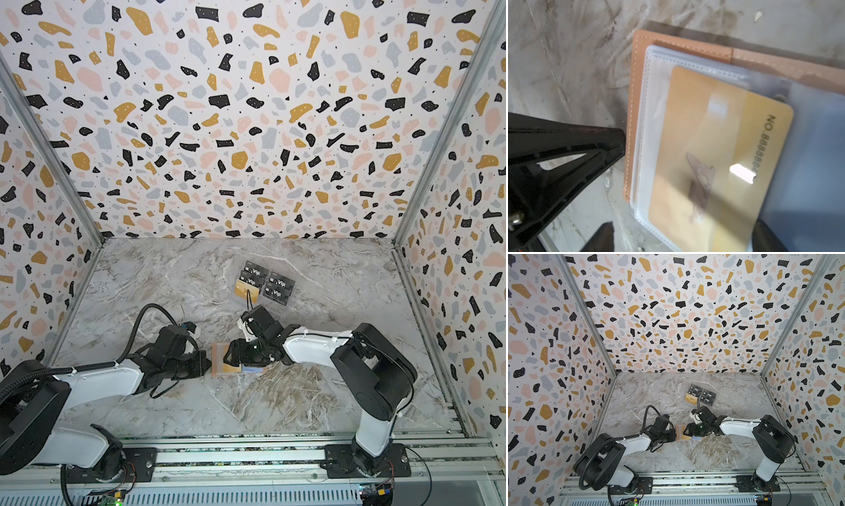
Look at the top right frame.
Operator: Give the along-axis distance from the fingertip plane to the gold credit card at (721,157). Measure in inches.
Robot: Around 0.7in to go.
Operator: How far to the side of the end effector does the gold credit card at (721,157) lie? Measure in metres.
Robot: Something like 0.016m to the right.
